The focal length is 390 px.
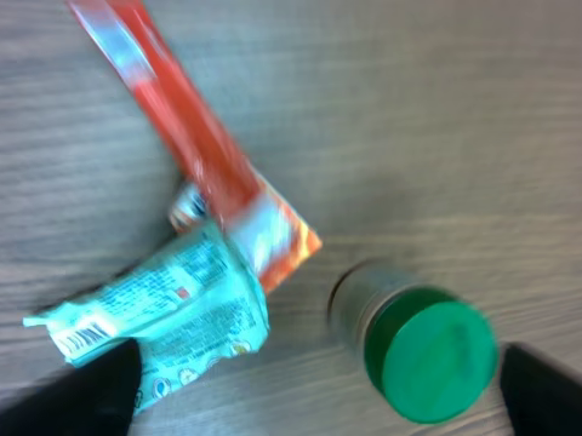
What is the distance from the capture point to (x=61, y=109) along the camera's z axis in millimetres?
219

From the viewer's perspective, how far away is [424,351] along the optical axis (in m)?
0.191

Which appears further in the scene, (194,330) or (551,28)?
(551,28)

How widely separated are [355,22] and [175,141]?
0.450 feet

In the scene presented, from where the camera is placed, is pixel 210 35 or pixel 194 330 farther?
pixel 210 35

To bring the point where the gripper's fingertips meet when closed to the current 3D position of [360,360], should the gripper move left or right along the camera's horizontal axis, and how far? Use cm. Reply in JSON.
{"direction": "right", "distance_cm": 3.1}

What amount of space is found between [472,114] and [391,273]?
0.440ft

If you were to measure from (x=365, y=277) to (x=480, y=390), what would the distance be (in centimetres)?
8.9

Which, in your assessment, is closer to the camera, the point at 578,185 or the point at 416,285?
the point at 416,285

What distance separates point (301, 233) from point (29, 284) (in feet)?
0.496

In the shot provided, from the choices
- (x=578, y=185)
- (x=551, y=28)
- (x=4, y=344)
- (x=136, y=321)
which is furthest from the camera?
(x=578, y=185)

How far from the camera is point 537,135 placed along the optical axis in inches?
11.39

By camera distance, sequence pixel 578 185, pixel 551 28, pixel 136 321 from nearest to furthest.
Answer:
pixel 136 321 < pixel 551 28 < pixel 578 185

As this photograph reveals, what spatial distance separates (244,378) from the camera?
261 mm

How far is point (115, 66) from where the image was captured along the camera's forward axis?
215 millimetres

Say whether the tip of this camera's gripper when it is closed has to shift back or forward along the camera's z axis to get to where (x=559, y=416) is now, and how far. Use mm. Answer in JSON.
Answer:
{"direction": "back", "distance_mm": 32}

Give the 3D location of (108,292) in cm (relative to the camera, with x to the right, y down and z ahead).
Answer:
(-9.2, 3.8, 20.7)

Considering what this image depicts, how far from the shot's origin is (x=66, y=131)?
221 mm

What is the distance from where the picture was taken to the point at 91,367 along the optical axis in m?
0.078

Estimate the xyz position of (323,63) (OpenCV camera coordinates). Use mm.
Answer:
(21, -98, 247)

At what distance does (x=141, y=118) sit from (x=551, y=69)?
29.6cm

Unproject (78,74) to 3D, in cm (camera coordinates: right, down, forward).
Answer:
(-11.3, -7.7, 21.9)

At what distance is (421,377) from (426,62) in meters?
0.201

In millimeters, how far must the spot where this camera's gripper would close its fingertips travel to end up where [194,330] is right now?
129

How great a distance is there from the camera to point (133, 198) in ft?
0.762

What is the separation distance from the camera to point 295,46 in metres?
0.242

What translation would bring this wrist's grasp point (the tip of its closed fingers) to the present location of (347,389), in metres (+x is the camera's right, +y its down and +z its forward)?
(0.033, 0.089, 0.185)
